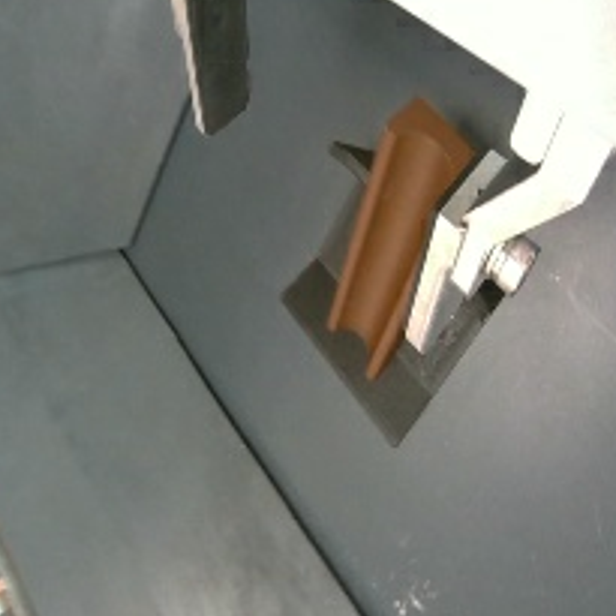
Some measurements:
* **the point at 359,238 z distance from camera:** 27.9 cm
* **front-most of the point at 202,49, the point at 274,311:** the point at 202,49
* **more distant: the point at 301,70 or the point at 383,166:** the point at 301,70
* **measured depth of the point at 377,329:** 33.1 cm
